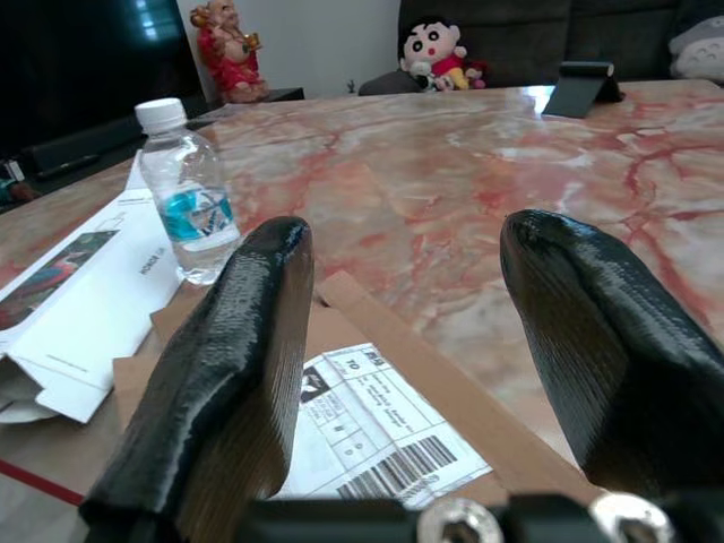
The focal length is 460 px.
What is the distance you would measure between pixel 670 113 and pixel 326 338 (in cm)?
57.0

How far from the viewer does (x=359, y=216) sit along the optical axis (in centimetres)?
42.4

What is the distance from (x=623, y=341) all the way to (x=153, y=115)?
310 mm

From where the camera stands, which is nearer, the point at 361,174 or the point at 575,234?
the point at 575,234

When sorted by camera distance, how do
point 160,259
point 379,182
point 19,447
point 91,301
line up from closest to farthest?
point 19,447 < point 91,301 < point 160,259 < point 379,182

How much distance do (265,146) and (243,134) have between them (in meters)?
0.119

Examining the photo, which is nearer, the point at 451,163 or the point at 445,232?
the point at 445,232

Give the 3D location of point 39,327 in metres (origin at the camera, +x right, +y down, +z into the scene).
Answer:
(-0.191, 0.037, 0.275)

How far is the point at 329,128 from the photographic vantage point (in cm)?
73.3

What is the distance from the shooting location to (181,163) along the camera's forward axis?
12.24 inches

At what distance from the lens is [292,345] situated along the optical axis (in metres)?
0.076

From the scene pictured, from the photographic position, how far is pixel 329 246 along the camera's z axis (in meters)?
0.380

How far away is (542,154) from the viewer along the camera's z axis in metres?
0.504

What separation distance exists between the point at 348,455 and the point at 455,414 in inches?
2.10

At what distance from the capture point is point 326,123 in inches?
29.88

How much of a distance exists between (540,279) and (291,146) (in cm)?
63.1

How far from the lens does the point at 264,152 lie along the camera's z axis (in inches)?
26.20

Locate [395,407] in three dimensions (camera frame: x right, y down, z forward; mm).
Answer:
(18, 68, 216)

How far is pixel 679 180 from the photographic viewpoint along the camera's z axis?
40.5 centimetres

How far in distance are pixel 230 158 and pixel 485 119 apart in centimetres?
37.1

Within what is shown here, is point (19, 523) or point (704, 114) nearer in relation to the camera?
point (19, 523)

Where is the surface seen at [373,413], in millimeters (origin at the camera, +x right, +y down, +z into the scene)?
(7, 69, 214)

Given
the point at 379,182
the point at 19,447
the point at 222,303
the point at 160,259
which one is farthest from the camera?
the point at 379,182
